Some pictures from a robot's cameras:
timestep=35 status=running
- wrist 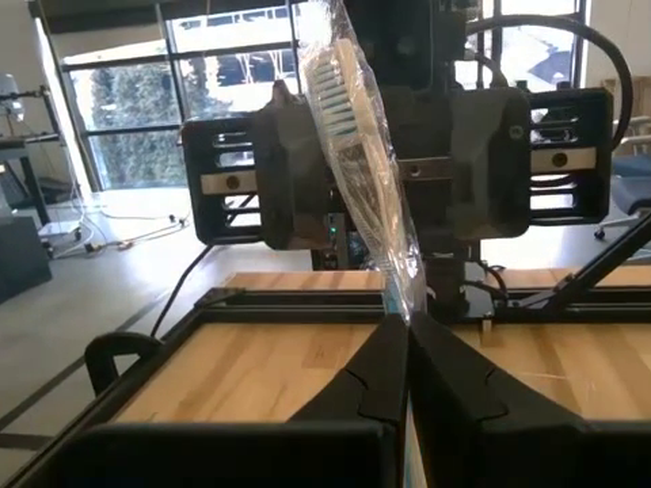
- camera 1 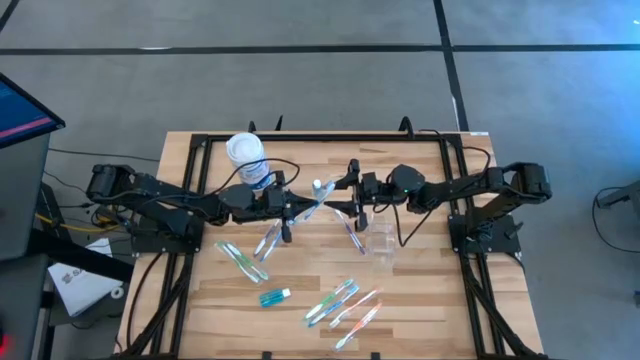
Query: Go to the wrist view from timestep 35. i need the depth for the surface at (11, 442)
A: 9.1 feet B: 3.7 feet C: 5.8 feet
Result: C: 5.8 feet
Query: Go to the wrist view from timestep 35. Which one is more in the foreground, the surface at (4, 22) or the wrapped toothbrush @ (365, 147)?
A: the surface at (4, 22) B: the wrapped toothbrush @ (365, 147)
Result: B: the wrapped toothbrush @ (365, 147)
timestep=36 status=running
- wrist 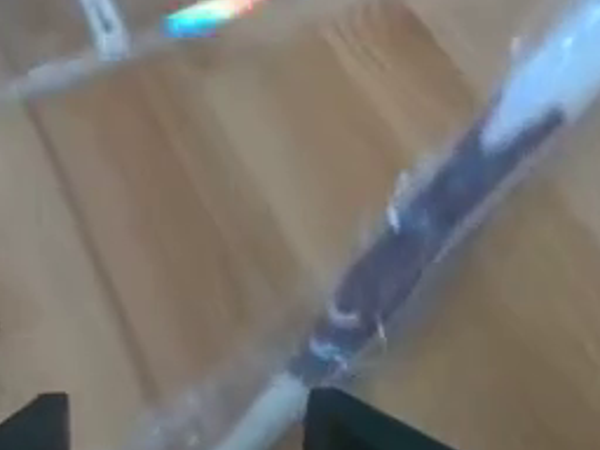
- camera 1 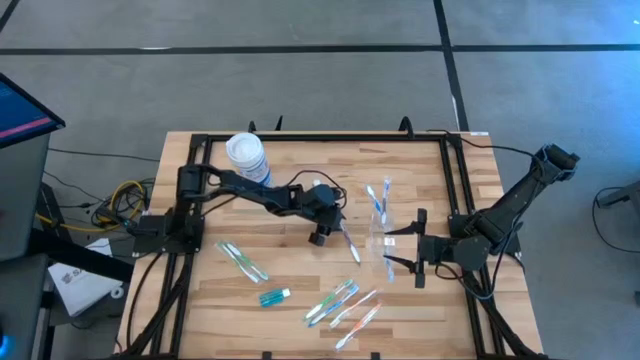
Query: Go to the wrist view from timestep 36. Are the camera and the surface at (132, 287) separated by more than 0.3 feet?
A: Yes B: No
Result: A: Yes
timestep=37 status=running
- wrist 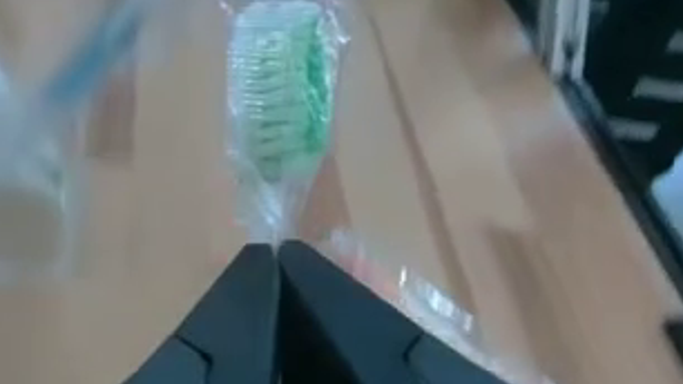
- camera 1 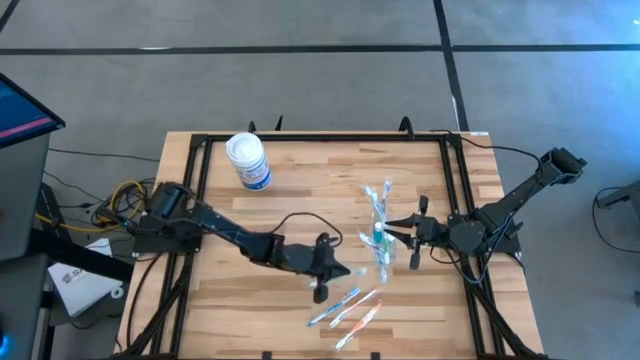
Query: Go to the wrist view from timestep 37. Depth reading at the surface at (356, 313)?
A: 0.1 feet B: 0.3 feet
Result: B: 0.3 feet
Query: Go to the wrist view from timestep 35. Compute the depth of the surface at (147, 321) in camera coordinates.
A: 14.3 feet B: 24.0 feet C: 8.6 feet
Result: C: 8.6 feet
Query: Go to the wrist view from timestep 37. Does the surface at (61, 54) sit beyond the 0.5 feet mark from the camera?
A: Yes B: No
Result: A: Yes
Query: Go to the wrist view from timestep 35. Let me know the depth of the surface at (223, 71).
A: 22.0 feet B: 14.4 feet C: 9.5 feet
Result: B: 14.4 feet
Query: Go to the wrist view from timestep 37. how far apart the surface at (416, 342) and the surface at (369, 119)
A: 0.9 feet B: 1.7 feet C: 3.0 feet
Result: A: 0.9 feet
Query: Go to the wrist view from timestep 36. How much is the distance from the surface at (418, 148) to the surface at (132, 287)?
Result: 0.2 feet.
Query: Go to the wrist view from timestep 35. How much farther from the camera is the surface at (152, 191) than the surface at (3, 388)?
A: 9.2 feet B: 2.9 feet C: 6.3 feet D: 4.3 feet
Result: A: 9.2 feet
